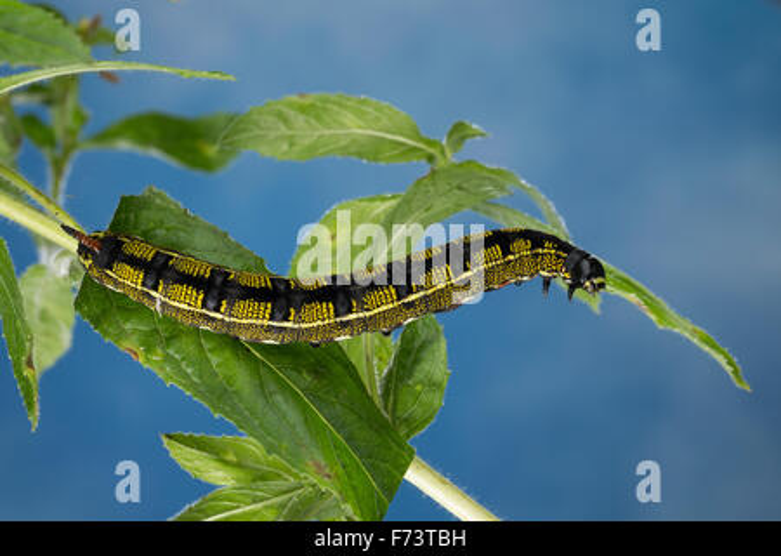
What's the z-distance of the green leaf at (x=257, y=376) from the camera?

Depth: 0.175 m.

